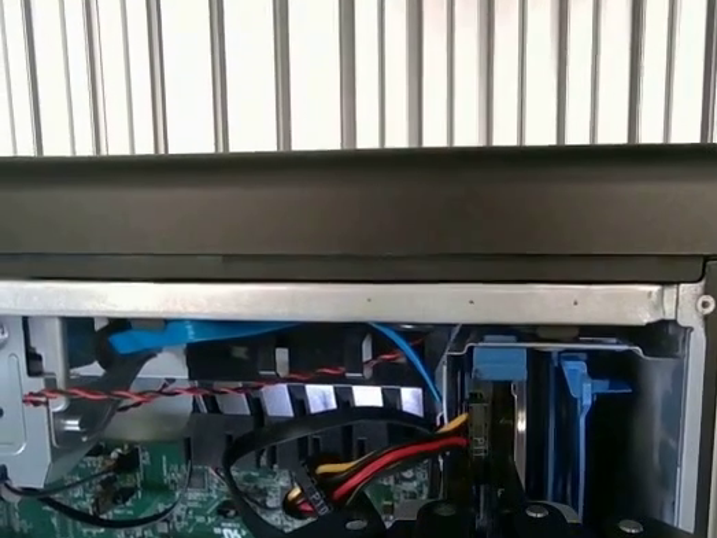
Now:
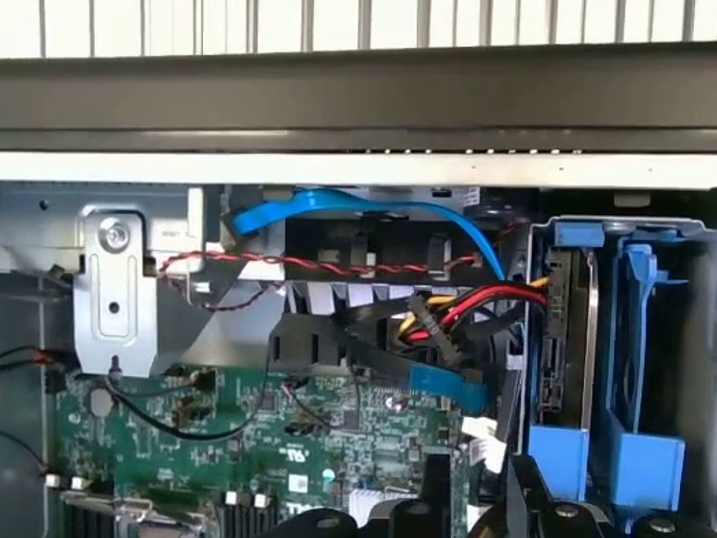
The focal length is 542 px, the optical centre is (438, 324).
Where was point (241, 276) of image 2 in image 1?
[141, 374]
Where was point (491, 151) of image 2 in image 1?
[390, 281]
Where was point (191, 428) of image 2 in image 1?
[115, 510]
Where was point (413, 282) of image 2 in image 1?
[330, 382]
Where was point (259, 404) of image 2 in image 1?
[188, 482]
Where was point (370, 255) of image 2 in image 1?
[282, 351]
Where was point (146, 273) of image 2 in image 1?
[30, 375]
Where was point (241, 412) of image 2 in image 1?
[170, 491]
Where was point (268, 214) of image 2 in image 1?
[142, 341]
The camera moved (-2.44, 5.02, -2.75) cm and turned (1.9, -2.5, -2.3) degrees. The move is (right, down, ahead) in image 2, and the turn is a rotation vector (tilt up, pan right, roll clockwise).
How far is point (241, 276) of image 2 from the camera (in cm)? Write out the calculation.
In image 1: (141, 374)
Lens distortion: small
Without the rotation = (141, 374) rotated by (-1.9, 2.5, 2.3) degrees = (168, 380)
Disparity in y = 380 − 276 = 104 px
Pixels from centre = 380 − 324 = 56 px
Depth = (focal length × move down − pixels from centre × move ahead) ÷ disparity = (542 × 5.02 − 56 × (-2.75)) ÷ 104 = (2720.84 − (-154)) ÷ 104 = 2874.84 ÷ 104 = 27.6 cm
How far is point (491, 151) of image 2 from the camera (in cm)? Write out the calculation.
In image 1: (390, 281)
Lens distortion: small
Without the rotation = (390, 281) rotated by (-1.9, 2.5, 2.3) degrees = (415, 298)
Disparity in y = 298 − 151 = 147 px
Pixels from centre = 298 − 324 = -26 px
Depth = (focal length × move down − pixels from centre × move ahead) ÷ disparity = (542 × 5.02 − (-26) × (-2.75)) ÷ 147 = (2720.84 − 71.5) ÷ 147 = 2649.34 ÷ 147 = 18.0 cm
